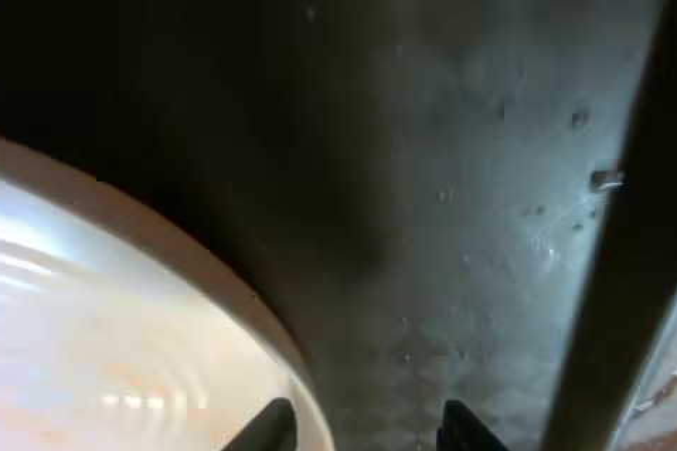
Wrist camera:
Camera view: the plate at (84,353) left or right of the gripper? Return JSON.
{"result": "left"}
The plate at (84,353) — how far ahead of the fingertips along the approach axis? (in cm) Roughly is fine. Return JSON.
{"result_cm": 3}
